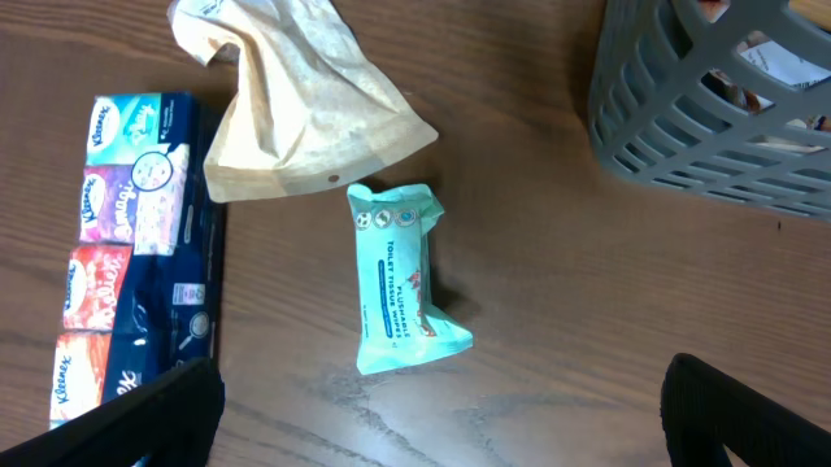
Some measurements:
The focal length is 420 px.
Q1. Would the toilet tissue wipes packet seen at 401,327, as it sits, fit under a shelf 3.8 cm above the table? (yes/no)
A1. No.

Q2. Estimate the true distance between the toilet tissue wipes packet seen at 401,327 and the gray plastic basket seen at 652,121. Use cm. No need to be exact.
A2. 17 cm.

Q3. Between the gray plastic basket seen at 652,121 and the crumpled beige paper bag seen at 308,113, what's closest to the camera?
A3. The gray plastic basket.

